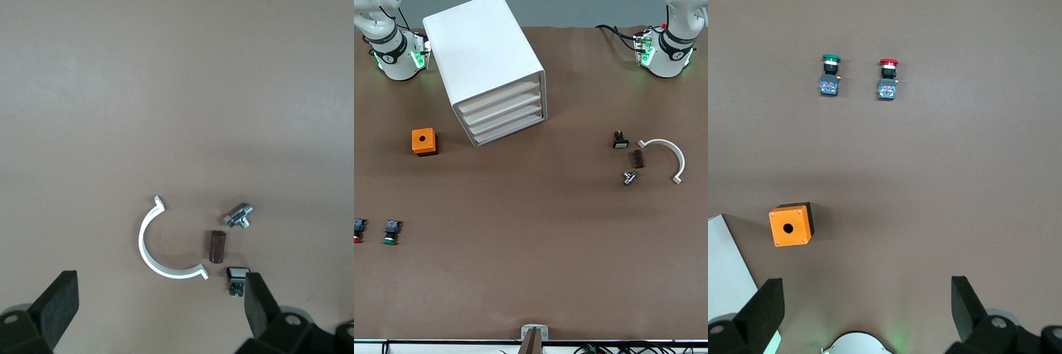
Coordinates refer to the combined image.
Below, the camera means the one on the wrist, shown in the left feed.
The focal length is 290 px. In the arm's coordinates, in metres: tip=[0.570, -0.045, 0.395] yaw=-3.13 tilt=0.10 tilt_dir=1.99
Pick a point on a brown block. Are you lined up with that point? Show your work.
Brown block: at (217, 246)
Spot straight below the gripper: (165, 175)
Offset right in the image ~ 0.099 m
Offset up in the image ~ -0.141 m
Image right, in the arm's axes = (cos(yaw), sin(yaw)) = (cos(-3.13), sin(-3.13)) = (-1.000, -0.012)
Image up, in the arm's axes = (-sin(yaw), cos(yaw)) = (0.012, -1.000)
Move = offset right * image right + offset up * image up = 0.099 * (-1.000, -0.012) + (-0.141) * (0.012, -1.000) = (-0.101, 0.140) m
New position = tip + move = (0.570, -0.045) + (-0.101, 0.140) = (0.469, 0.095) m
Length of the move = sqrt((-0.101)**2 + 0.140**2) = 0.173 m
Lined up (within 0.02 m)? 0.173 >= 0.02, so no
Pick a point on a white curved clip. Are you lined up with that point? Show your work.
White curved clip: at (152, 262)
Spot straight below the gripper: (165, 175)
Offset right in the image ~ -0.032 m
Offset up in the image ~ -0.178 m
Image right, in the arm's axes = (cos(yaw), sin(yaw)) = (cos(-3.13), sin(-3.13)) = (-1.000, -0.012)
Image up, in the arm's axes = (-sin(yaw), cos(yaw)) = (0.012, -1.000)
Move = offset right * image right + offset up * image up = -0.032 * (-1.000, -0.012) + (-0.178) * (0.012, -1.000) = (0.030, 0.178) m
New position = tip + move = (0.570, -0.045) + (0.030, 0.178) = (0.600, 0.133) m
Length of the move = sqrt(0.030**2 + 0.178**2) = 0.181 m
Lined up (within 0.02 m)? 0.181 >= 0.02, so no
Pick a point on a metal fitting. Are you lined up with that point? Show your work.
Metal fitting: at (240, 216)
Spot straight below the gripper: (165, 175)
Offset right in the image ~ 0.143 m
Offset up in the image ~ -0.083 m
Image right, in the arm's axes = (cos(yaw), sin(yaw)) = (cos(-3.13), sin(-3.13)) = (-1.000, -0.012)
Image up, in the arm's axes = (-sin(yaw), cos(yaw)) = (0.012, -1.000)
Move = offset right * image right + offset up * image up = 0.143 * (-1.000, -0.012) + (-0.083) * (0.012, -1.000) = (-0.144, 0.081) m
New position = tip + move = (0.570, -0.045) + (-0.144, 0.081) = (0.426, 0.036) m
Length of the move = sqrt((-0.144)**2 + 0.081**2) = 0.165 m
Lined up (within 0.02 m)? 0.165 >= 0.02, so no
